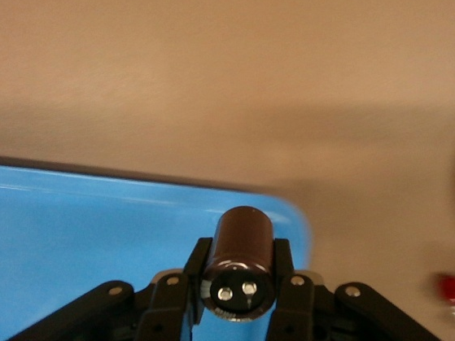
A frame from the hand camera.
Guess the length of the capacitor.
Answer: roughly 2.0 inches
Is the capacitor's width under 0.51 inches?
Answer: no
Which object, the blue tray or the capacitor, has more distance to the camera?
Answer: the blue tray
